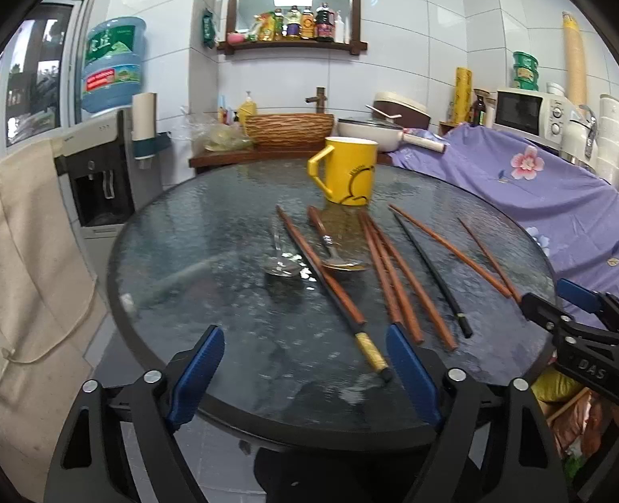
Can you tell me whether the sink basket at (289, 128) or the black chopstick at (431, 270) is closer to the camera?
Answer:
The black chopstick
How far does point (224, 89) lie from the point of view of this shot?
Answer:
1072 mm
The gold-banded chopstick at (327, 286) is how far from the camera?
Answer:
219 mm
What's the length of the vector from the gold-banded chopstick at (327, 286) to the sink basket at (289, 128)?
Answer:
803 mm
What distance separates point (212, 99) from the camera?
Answer:
1011 mm
